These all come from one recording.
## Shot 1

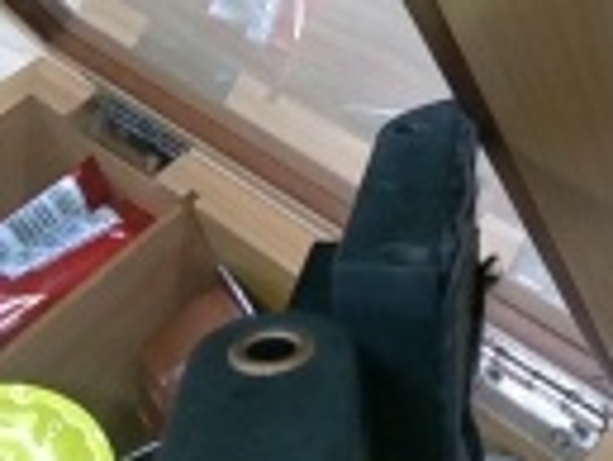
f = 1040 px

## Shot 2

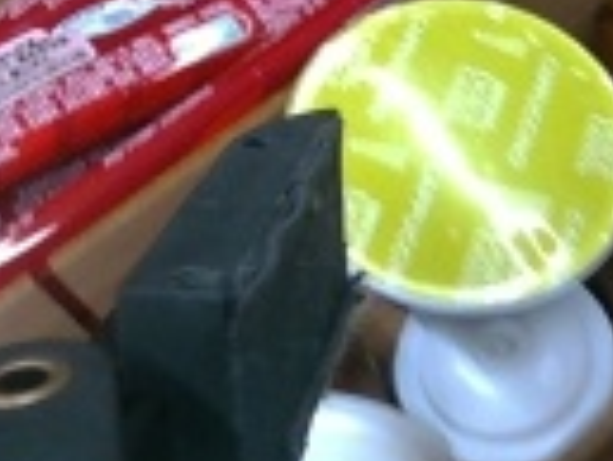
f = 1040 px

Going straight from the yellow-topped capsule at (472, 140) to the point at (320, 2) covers 1.6 inches.
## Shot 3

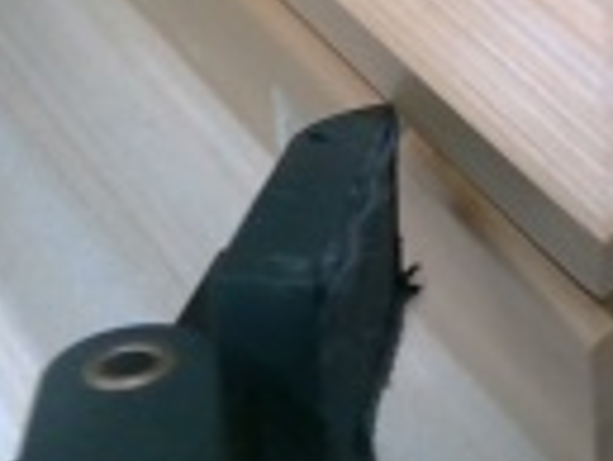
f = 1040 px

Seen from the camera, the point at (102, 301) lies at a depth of 8.0 inches.
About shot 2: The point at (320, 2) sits 6.9 inches from the camera.
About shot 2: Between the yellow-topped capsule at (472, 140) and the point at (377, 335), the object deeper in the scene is the point at (377, 335).
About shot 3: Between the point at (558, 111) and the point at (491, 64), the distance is 0.3 inches.
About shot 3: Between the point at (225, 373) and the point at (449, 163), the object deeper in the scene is the point at (449, 163).
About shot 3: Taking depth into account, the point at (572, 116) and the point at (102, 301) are 5.3 inches apart.
